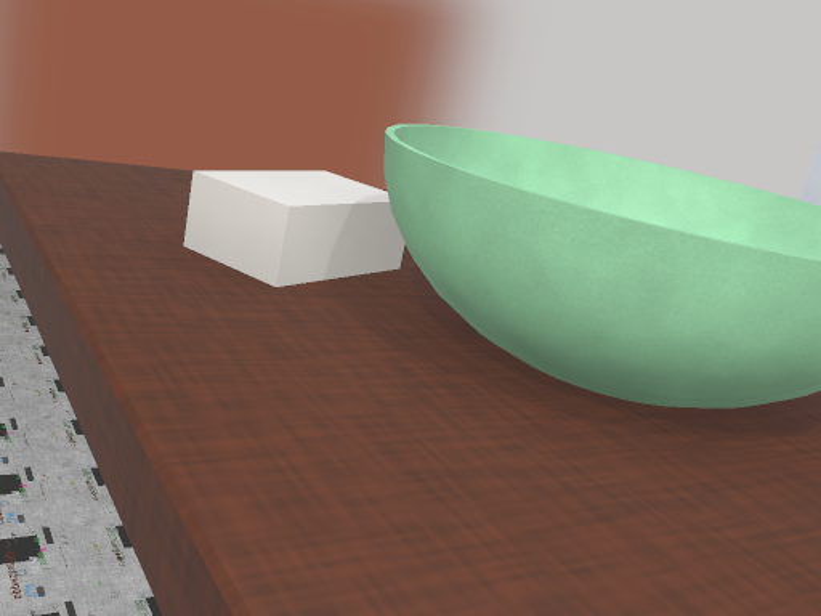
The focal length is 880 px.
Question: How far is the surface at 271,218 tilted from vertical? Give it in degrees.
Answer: 0°

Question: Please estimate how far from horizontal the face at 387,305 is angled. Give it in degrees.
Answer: 0°

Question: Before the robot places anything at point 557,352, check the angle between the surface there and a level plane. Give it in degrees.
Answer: 43°

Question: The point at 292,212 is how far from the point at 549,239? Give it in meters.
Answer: 0.124 m

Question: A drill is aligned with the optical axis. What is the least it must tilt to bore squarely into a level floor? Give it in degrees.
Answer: 73°

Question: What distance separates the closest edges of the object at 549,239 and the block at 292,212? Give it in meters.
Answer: 0.018 m

